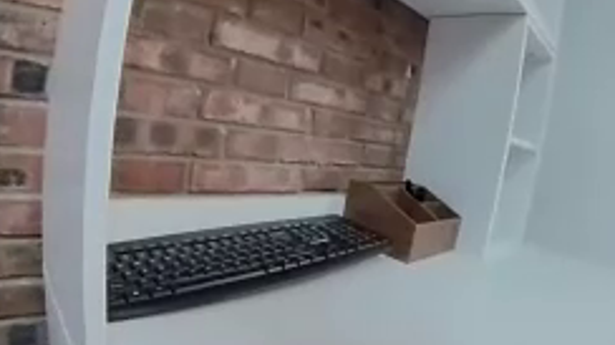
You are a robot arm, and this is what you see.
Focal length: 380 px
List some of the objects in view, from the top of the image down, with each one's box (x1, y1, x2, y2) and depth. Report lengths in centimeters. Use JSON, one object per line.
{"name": "brown wooden box", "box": [345, 181, 461, 262], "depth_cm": 63.8}
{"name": "black keyboard", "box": [108, 217, 386, 320], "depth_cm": 38.5}

